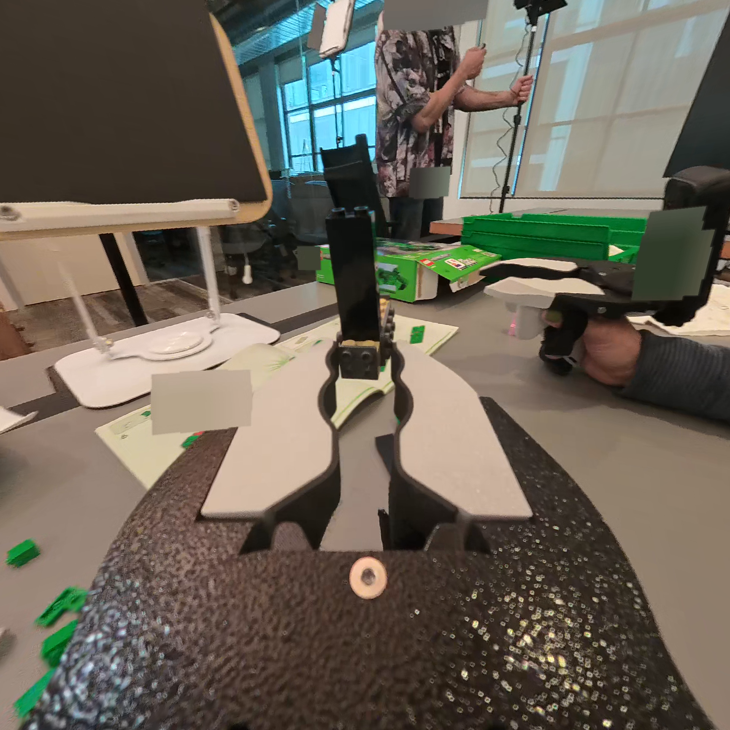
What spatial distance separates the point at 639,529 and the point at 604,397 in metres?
0.15

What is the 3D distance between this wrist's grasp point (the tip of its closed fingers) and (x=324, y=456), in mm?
76

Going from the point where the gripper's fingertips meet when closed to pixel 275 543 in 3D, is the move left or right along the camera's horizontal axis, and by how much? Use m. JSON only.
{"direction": "left", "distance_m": 0.017}

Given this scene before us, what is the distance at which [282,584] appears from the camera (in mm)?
49

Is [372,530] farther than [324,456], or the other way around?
[372,530]

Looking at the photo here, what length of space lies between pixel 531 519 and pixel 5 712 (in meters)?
0.21

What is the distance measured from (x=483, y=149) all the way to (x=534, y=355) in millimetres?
4505

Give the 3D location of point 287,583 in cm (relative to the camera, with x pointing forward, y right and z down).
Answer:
(4.9, -1.2, 3.5)

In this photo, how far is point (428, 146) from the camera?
1.67 meters

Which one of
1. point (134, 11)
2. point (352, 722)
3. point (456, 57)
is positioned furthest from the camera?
point (456, 57)

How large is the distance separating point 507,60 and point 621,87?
1.19 meters

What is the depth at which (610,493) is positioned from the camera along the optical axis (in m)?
0.21

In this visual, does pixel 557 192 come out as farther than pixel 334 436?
Yes

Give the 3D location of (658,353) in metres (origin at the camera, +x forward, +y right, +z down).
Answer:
(0.276, 0.265, -0.011)

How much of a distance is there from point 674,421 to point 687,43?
436.6 cm

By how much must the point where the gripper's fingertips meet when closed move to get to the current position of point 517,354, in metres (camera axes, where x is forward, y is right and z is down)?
(0.242, 0.192, -0.005)

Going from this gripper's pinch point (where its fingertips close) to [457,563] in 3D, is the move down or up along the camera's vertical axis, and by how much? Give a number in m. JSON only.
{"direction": "down", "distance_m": 0.042}

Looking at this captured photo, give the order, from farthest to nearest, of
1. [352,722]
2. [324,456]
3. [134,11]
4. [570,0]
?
[570,0]
[134,11]
[324,456]
[352,722]

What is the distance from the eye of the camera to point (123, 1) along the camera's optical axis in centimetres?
29.5

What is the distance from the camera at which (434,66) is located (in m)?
1.52

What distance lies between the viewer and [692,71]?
2624 mm

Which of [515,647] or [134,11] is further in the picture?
[134,11]

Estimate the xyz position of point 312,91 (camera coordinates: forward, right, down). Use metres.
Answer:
(4.560, -0.778, -4.073)

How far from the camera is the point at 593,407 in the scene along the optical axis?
0.29 meters

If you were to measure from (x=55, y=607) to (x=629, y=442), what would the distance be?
384 mm

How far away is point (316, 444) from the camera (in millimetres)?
78

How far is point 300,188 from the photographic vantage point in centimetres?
377.6
